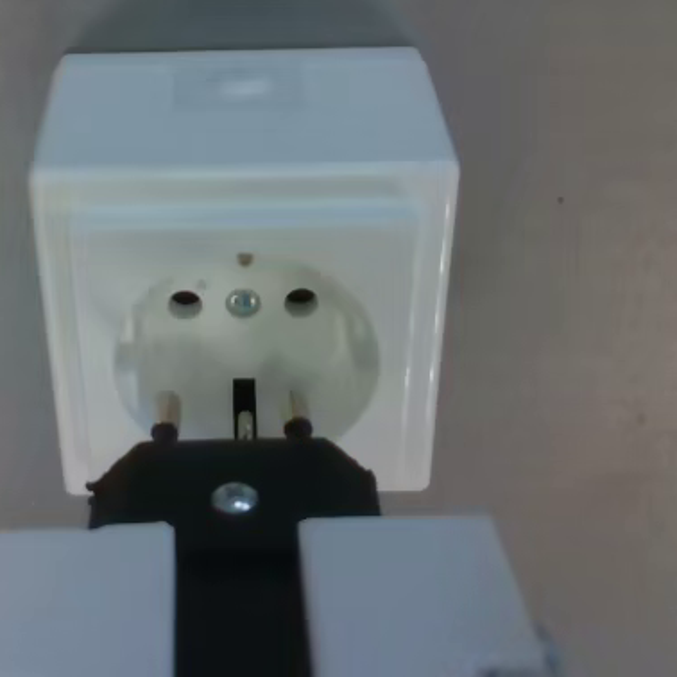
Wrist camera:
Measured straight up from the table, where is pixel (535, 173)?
Its height is 0.0 cm.
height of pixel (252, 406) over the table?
It's 3.8 cm up.
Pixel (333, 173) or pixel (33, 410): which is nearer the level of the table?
Pixel (33, 410) is lower.
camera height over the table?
The camera is at 18.2 cm.
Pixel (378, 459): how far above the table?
Its height is 4.9 cm.
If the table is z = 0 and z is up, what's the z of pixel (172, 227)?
Its height is 5.0 cm.
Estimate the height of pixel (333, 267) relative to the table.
Its height is 5.0 cm.
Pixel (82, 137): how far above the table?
Its height is 3.6 cm.
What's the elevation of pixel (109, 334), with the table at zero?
Its height is 5.0 cm.
